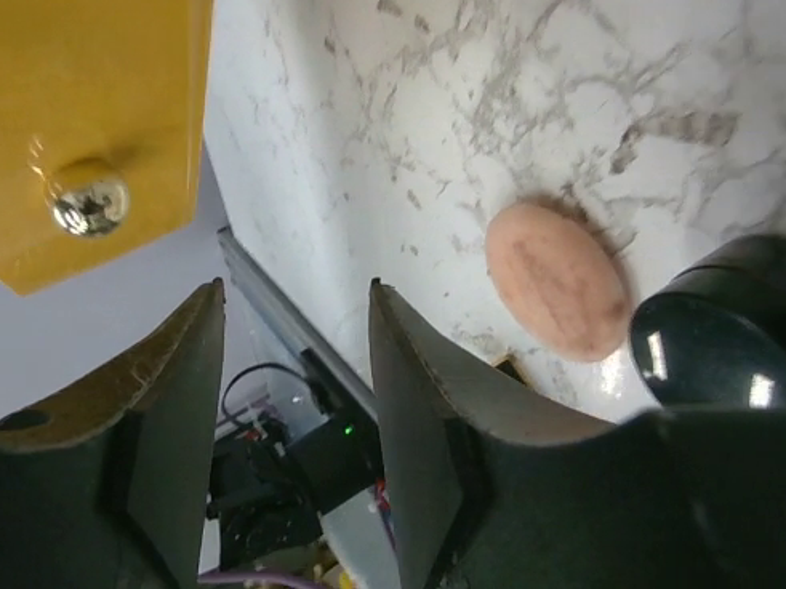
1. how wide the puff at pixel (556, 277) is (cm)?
5.9
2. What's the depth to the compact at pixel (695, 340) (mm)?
141
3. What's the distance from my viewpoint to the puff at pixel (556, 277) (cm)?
20.8
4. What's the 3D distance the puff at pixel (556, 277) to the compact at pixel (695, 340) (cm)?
6.7
